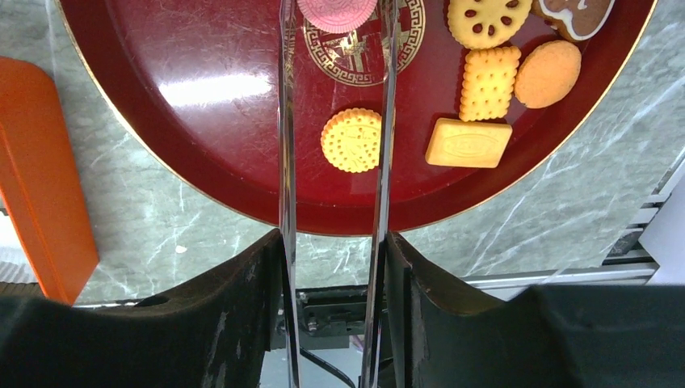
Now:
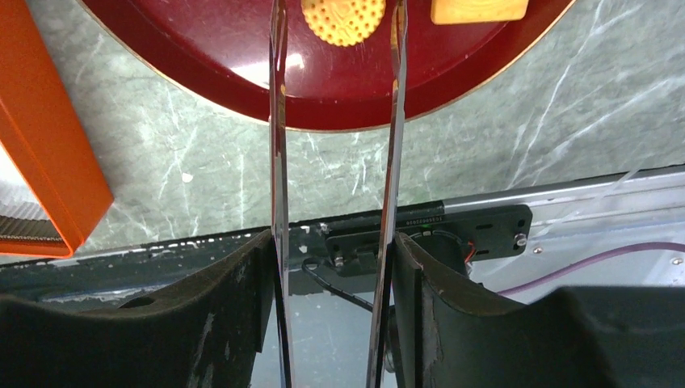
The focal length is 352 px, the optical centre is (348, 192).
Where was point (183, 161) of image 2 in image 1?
[180, 236]
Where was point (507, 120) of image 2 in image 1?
[472, 228]
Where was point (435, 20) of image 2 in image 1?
[429, 162]
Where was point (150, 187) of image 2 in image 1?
[141, 254]
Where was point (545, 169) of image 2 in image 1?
[497, 264]
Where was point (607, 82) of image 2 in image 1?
[550, 210]
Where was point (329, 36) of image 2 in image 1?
[340, 164]
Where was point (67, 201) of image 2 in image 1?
[62, 276]
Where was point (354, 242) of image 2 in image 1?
[328, 310]
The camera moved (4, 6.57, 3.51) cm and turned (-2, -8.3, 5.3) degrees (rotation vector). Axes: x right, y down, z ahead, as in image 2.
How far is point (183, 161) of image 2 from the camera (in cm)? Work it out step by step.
In image 1: (180, 236)
Lens distortion: small
With the camera's turn undone = (180, 236) rotated by (2, 8.3, -5.3) degrees = (243, 234)
Disparity in y = 234 - 161 = 73 px
Pixels from centre = 234 - 192 = 42 px
Depth = (focal length * move down - pixels from centre * move ahead) / disparity = (352 * 6.57 - 42 * 3.51) / 73 = (2312.64 - 147.42) / 73 = 2165.22 / 73 = 29.7 cm
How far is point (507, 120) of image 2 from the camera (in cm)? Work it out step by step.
In image 1: (472, 228)
Lens distortion: small
With the camera's turn undone = (472, 228) rotated by (2, 8.3, -5.3) degrees = (535, 203)
Disparity in y = 203 - 120 = 83 px
Pixels from centre = 203 - 192 = 11 px
Depth = (focal length * move down - pixels from centre * move ahead) / disparity = (352 * 6.57 - 11 * 3.51) / 83 = (2312.64 - 38.61) / 83 = 2274.03 / 83 = 27.4 cm
